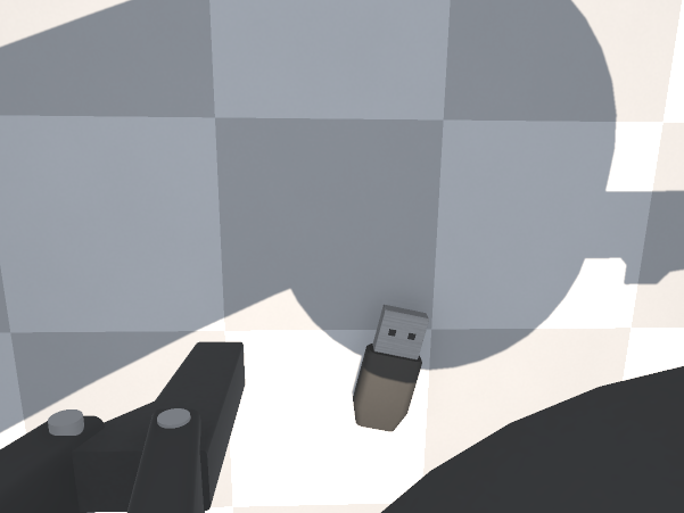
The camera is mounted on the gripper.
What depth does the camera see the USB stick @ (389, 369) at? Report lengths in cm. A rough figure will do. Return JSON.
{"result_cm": 16}

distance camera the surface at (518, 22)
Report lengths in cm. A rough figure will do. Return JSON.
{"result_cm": 15}

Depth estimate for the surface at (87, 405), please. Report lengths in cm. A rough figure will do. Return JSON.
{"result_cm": 17}

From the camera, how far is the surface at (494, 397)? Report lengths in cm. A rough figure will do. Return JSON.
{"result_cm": 17}

